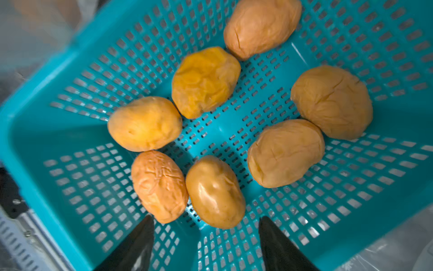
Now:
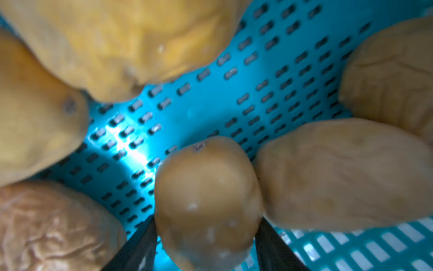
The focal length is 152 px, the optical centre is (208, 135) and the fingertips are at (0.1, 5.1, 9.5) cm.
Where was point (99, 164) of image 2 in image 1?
[178, 153]
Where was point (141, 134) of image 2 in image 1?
[197, 138]
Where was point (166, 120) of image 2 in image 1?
[209, 130]
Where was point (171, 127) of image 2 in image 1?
[211, 134]
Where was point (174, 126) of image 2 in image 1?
[212, 133]
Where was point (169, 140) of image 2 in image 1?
[210, 140]
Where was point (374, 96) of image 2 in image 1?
[299, 100]
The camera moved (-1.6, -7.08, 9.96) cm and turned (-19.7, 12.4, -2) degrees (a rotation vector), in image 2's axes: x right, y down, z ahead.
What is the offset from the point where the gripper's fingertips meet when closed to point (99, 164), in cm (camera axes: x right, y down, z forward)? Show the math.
In image 1: (178, 153)
Lens distortion: small
With the camera's turn undone = (178, 153) rotated by (19.7, -12.4, 2) degrees = (141, 97)
Parallax in y = 97 - 164 = -67 px
Pixels from centre = 97 - 135 = -38 px
Depth = (focal length × move down - pixels from centre × move ahead) / parallax = (152 × (-7.08) - (-38) × 9.96) / (-67) = (-1076.16 - (-378.48)) / (-67) = -697.68 / (-67) = 10.4 cm
Right of the camera = (x - centre x) × depth / focal length = (99 - 208) × 10.4 / 152 = -7.5 cm
Down from the camera = (y - centre y) × depth / focal length = (164 - 135) × 10.4 / 152 = 2.0 cm
From the fingertips = (right, down, depth) - fingertips = (-7.5, 2.0, 10.4) - (0.1, 5.1, 9.5) = (-7.6, -3.1, 0.9) cm
Is that point where the fingertips would close? no
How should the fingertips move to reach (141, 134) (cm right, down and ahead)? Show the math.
In image 1: (197, 138)
Lens distortion: small
With the camera's turn undone = (197, 138) rotated by (19.7, -12.4, 2) degrees = (162, 82)
Parallax in y = 82 - 134 = -52 px
Pixels from centre = 82 - 135 = -53 px
Depth = (focal length × move down - pixels from centre × move ahead) / parallax = (152 × (-7.08) - (-53) × 9.96) / (-52) = (-1076.16 - (-527.88)) / (-52) = -548.28 / (-52) = 10.5 cm
Right of the camera = (x - centre x) × depth / focal length = (141 - 208) × 10.5 / 152 = -4.6 cm
Down from the camera = (y - centre y) × depth / focal length = (134 - 135) × 10.5 / 152 = -0.1 cm
From the fingertips = (right, down, depth) - fingertips = (-4.6, -0.1, 10.5) - (0.1, 5.1, 9.5) = (-4.7, -5.2, 1.0) cm
Is that point where the fingertips would close? no
